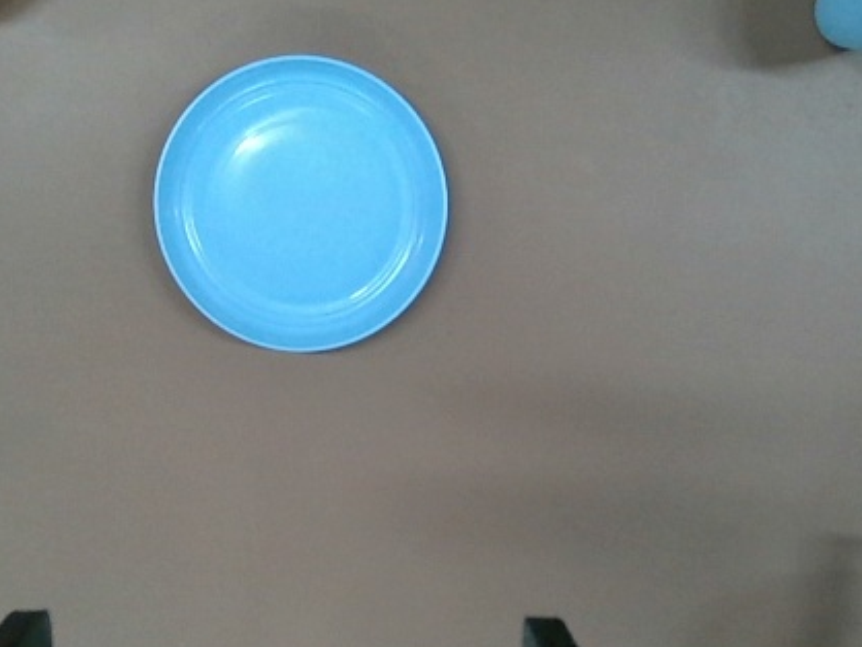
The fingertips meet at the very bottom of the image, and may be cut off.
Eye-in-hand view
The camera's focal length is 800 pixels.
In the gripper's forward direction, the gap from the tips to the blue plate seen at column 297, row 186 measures 40.9 centimetres.
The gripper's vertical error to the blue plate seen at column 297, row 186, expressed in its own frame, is 12.4 centimetres up.
